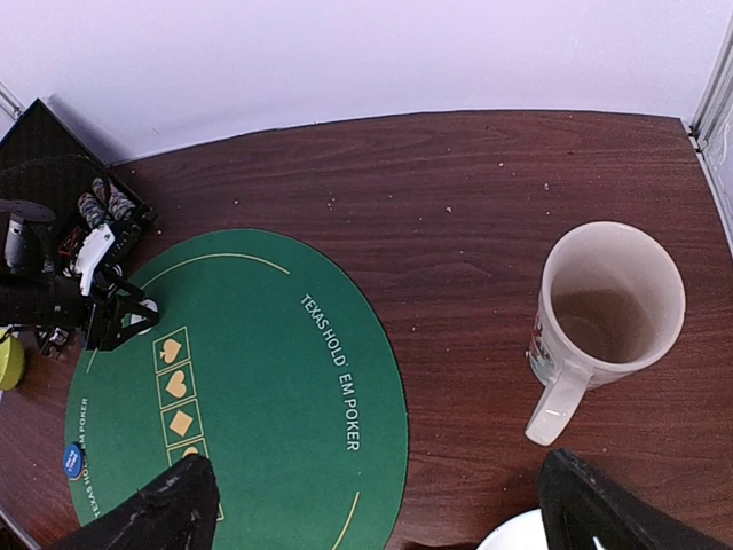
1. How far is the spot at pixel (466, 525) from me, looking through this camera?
26.5 cm
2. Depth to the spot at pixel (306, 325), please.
38.2 cm
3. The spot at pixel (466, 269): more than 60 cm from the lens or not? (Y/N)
N
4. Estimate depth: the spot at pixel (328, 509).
29.6 cm
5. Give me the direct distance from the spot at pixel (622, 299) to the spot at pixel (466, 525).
21.6 cm
